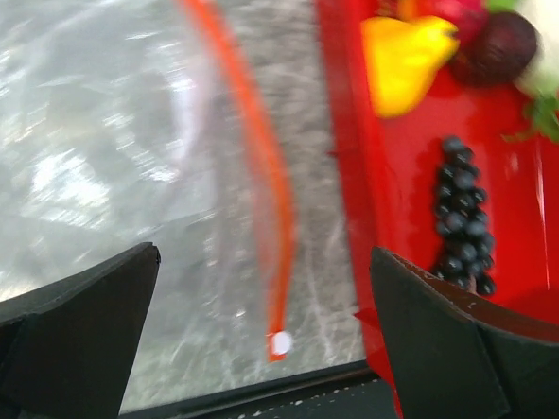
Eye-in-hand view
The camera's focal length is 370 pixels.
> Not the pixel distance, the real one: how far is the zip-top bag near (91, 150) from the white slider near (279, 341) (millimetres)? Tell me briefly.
distance from the zip-top bag near (91, 150) to the white slider near (279, 341) is roughly 196 mm
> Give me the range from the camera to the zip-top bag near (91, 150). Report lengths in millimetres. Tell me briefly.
The zip-top bag near (91, 150) sits 255 mm from the camera.
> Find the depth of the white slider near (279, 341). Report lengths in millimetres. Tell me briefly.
The estimated depth of the white slider near (279, 341) from the camera is 285 mm.
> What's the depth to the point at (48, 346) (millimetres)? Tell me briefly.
The camera sees the point at (48, 346) at a depth of 80 mm.
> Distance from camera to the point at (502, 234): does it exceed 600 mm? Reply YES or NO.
NO
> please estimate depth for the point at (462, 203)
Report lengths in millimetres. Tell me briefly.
Seen from the camera, the point at (462, 203) lies at a depth of 331 mm.
